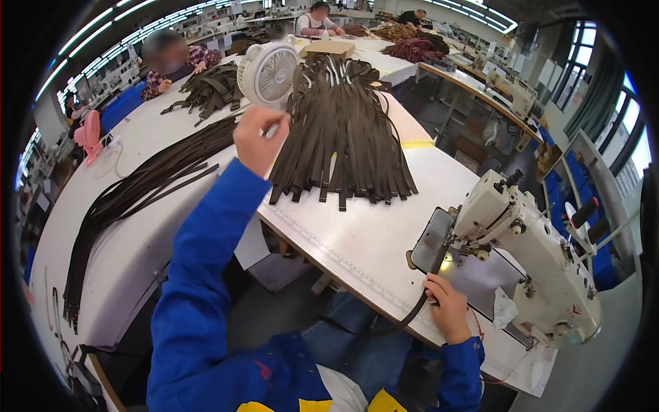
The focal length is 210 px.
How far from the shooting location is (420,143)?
0.61 meters

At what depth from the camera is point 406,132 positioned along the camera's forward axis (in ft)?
2.06

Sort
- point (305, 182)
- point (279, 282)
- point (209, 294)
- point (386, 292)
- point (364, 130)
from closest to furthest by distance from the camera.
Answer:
point (209, 294), point (386, 292), point (305, 182), point (364, 130), point (279, 282)

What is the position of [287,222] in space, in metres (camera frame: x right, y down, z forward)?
(-0.105, 0.015, 0.440)

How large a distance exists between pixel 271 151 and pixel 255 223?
0.48m

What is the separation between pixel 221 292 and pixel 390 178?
434 mm

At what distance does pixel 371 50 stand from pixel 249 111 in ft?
5.39

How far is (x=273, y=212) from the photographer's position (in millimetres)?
447

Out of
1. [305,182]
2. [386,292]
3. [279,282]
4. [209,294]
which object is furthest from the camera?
[279,282]

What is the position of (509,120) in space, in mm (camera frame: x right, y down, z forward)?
(1482, -812, 1209)

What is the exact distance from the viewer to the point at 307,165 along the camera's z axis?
48.8cm

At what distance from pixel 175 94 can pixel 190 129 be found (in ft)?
2.06

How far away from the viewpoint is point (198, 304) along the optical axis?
0.692 feet

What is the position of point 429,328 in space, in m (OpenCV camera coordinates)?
(0.182, 0.224, 0.343)

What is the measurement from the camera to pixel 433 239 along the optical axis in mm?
448

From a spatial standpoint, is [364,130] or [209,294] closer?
[209,294]

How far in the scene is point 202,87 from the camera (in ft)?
2.19

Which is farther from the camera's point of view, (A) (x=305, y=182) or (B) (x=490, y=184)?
(A) (x=305, y=182)

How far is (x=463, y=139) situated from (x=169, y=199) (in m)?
2.40

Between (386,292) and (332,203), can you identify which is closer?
(386,292)

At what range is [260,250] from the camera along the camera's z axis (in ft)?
2.17

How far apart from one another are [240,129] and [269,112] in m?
0.04

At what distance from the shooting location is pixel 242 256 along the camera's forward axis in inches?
25.35
